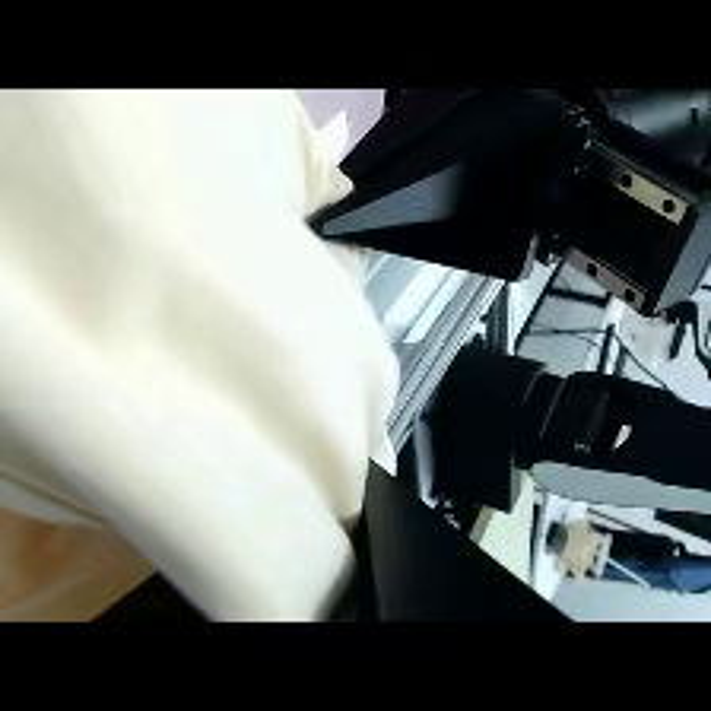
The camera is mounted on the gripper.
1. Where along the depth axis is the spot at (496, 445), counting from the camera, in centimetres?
around 61.4 cm
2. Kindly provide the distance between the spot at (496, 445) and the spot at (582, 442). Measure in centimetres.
around 6.6 cm
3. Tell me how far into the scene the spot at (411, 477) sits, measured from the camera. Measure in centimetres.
around 63.9 cm
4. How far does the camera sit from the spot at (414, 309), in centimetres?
around 58.0 cm
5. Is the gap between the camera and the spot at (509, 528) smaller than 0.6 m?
nope
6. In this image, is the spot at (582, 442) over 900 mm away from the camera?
nope
